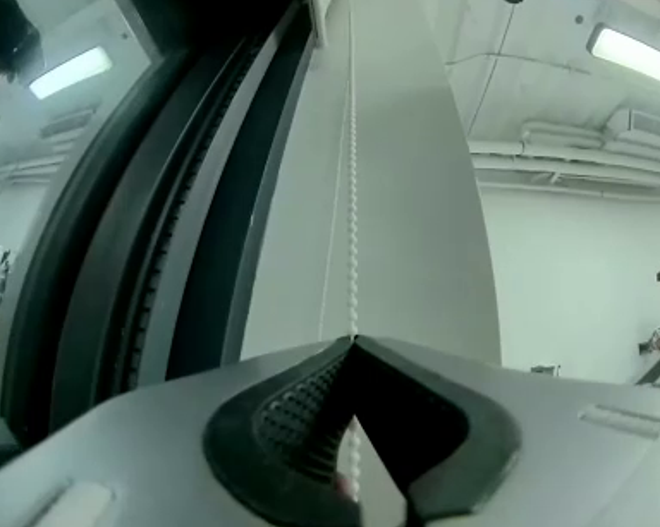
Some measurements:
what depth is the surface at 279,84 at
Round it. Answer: 29 centimetres
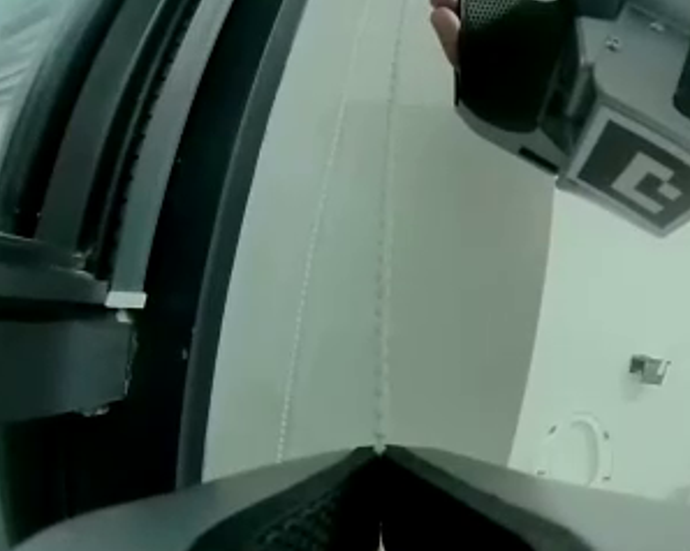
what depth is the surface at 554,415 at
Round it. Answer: 161 centimetres
